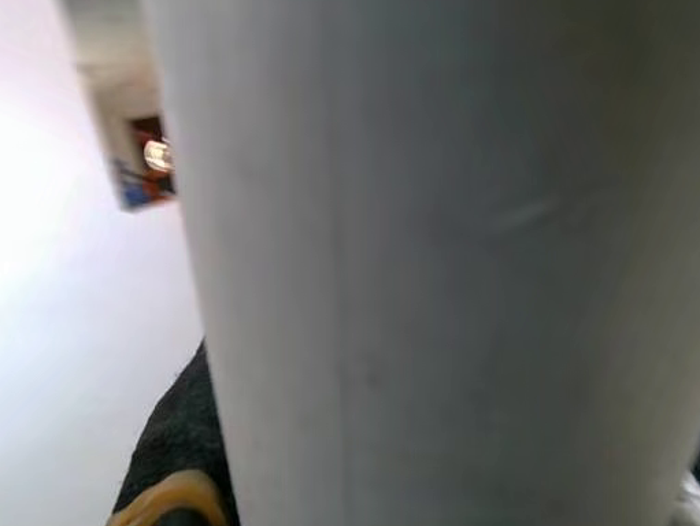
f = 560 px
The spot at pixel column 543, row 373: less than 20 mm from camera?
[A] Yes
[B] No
B

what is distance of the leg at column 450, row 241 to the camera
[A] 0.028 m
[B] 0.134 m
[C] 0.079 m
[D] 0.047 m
D

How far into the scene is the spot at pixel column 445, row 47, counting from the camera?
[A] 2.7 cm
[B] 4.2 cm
B

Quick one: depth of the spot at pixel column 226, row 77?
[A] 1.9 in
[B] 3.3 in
A

